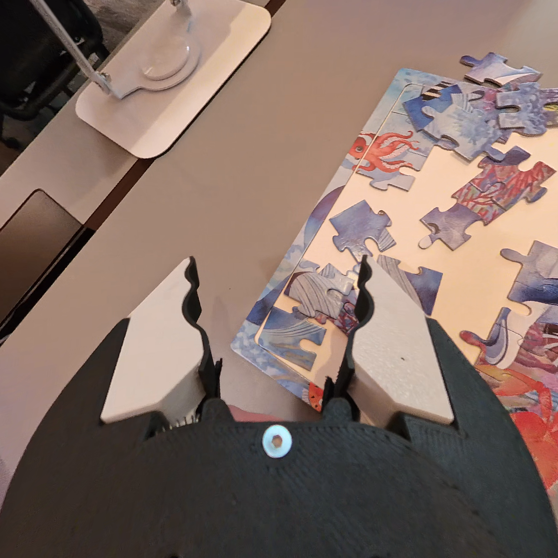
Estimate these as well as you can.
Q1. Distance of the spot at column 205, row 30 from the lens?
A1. Approx. 11.0 inches

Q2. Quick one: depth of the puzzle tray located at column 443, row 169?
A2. Approx. 7.6 inches

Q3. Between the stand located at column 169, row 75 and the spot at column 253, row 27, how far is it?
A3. Approx. 4.3 inches

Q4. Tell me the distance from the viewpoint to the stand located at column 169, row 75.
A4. Approx. 10.4 inches

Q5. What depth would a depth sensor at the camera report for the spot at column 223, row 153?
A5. Approx. 9.3 inches

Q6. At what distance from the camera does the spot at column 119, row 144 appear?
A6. Approx. 10.3 inches

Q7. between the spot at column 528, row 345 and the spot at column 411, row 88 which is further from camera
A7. The spot at column 411, row 88

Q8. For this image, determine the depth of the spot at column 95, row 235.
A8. Approx. 9.5 inches

